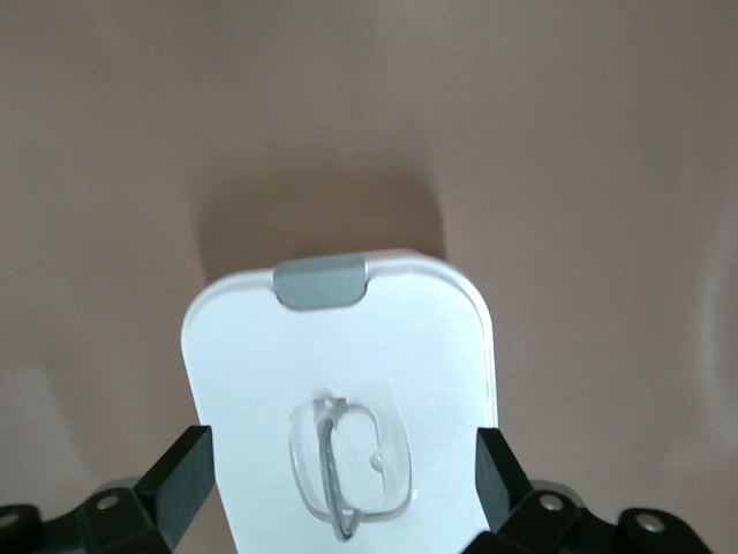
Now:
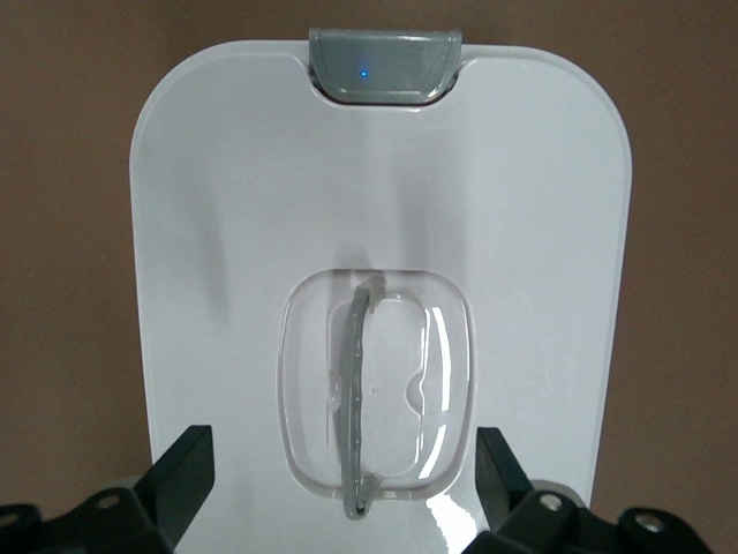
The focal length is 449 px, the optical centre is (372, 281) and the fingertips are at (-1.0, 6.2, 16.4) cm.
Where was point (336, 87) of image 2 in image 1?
[292, 302]
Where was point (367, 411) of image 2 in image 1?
[348, 474]
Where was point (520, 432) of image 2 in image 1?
[447, 479]
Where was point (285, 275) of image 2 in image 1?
[284, 406]
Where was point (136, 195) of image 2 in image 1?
[189, 371]
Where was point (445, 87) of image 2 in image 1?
[360, 294]
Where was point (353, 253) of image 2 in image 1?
[322, 389]
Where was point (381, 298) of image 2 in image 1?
[343, 412]
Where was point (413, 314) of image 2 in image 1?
[366, 419]
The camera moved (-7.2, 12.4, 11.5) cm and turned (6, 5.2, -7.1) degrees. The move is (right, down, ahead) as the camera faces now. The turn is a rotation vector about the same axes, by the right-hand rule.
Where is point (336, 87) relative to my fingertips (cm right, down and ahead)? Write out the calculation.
Same point in image 1: (292, 302)
Lens distortion: small
With the camera's turn undone = (292, 302) rotated by (-6, -5.2, 7.1) degrees = (243, 337)
Parallax in y = 337 - 87 = 250 px
Pixels from centre = 337 - 281 = 56 px
Depth = (focal length × move down - pixels from centre × move ahead) / parallax = (449 × 12.4 - 56 × 11.5) / 250 = (5567.6 - 644) / 250 = 4923.6 / 250 = 19.7 cm
Right of the camera = (x - centre x) × depth / focal length = (336 - 372) × 19.7 / 449 = -1.6 cm
Down from the camera = (y - centre y) × depth / focal length = (87 - 281) × 19.7 / 449 = -8.5 cm
From the fingertips = (right, down, depth) - fingertips = (-1.6, -8.5, 19.7) - (-1.0, 6.2, 16.4) = (-0.6, -14.7, 3.3) cm
Between the fingers? no
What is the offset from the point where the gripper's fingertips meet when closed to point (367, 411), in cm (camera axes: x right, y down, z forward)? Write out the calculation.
Same point in image 1: (348, 474)
Lens distortion: small
With the camera's turn undone = (348, 474) rotated by (-6, -5.2, 7.1) degrees = (276, 528)
Parallax in y = 528 - 411 = 117 px
Pixels from centre = 528 - 281 = 247 px
Depth = (focal length × move down - pixels from centre × move ahead) / parallax = (449 × 12.4 - 247 × 11.5) / 117 = (5567.6 - 2840.5) / 117 = 2727.1 / 117 = 23.3 cm
Right of the camera = (x - centre x) × depth / focal length = (367 - 372) × 23.3 / 449 = -0.3 cm
Down from the camera = (y - centre y) × depth / focal length = (411 - 281) × 23.3 / 449 = 6.7 cm
From the fingertips = (right, down, depth) - fingertips = (-0.3, 6.7, 23.3) - (-1.0, 6.2, 16.4) = (0.7, 0.5, 6.9) cm
Between the fingers? no
